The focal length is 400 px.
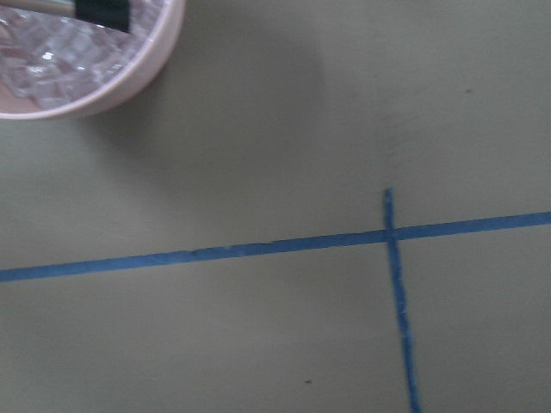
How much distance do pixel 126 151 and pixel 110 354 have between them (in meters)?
0.18

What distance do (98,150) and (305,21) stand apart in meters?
0.21

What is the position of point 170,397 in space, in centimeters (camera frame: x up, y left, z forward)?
(-16.4, 9.1, 34.6)

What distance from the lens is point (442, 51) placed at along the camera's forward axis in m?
0.34

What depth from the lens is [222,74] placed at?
339 millimetres

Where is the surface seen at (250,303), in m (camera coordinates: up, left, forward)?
(-0.081, 0.021, 0.343)

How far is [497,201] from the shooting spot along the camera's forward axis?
1.102 ft

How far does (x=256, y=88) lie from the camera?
1.112ft

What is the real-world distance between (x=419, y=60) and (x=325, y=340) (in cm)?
25.0

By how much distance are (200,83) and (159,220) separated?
122mm

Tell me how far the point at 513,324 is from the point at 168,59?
0.37m

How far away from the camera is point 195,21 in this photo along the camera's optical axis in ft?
1.11

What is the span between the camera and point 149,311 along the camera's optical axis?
0.34 m

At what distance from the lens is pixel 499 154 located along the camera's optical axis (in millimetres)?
335

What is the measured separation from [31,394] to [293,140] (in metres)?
0.32

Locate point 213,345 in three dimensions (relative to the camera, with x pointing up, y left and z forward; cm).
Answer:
(-11.8, 5.3, 34.5)

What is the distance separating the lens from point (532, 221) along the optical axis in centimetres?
33.6

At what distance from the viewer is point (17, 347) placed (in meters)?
0.35
